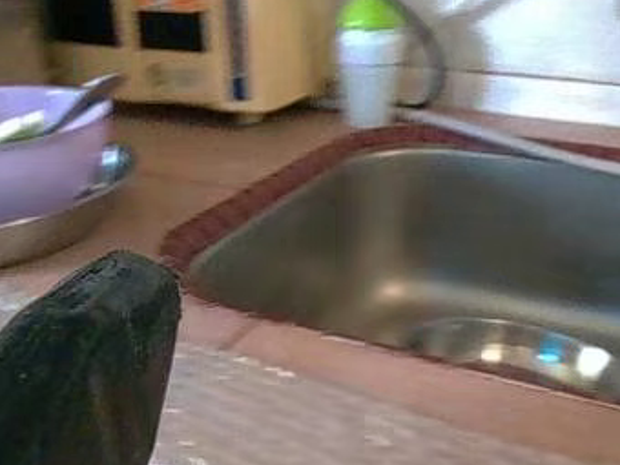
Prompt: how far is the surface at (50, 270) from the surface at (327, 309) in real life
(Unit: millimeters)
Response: 248 mm

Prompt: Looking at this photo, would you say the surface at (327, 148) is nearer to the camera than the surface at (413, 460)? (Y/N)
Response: N

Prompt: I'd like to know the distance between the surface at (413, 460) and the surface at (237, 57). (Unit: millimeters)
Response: 415 mm

